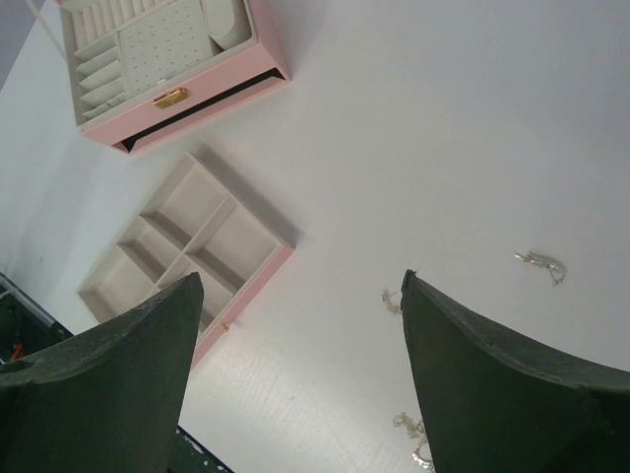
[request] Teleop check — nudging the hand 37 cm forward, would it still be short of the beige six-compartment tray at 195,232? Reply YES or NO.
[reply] NO.
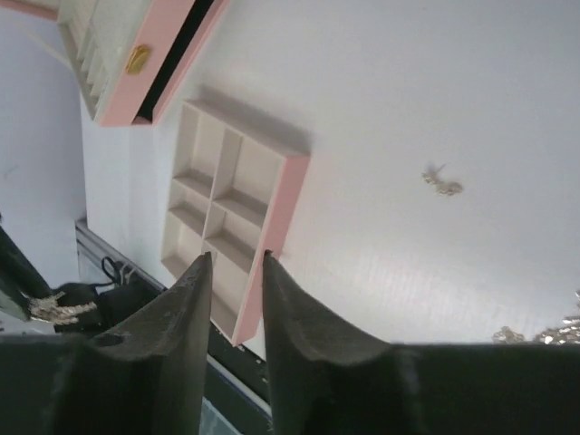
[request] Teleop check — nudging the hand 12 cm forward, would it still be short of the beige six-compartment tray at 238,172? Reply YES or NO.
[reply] YES.
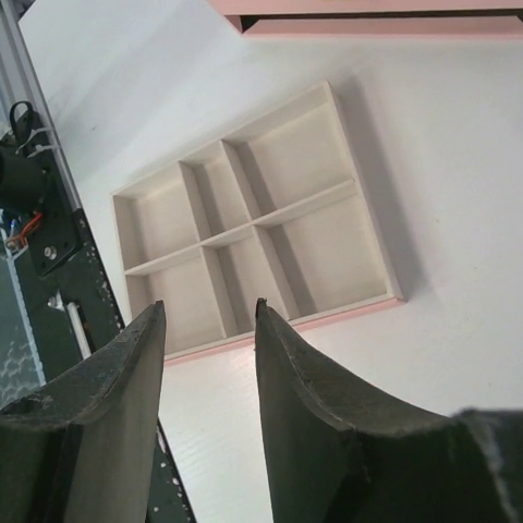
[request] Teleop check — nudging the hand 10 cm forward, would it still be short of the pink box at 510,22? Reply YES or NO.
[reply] YES.
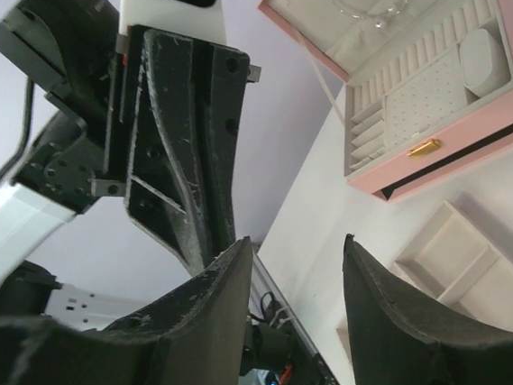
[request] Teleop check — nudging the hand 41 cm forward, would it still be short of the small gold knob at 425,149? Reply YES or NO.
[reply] NO.
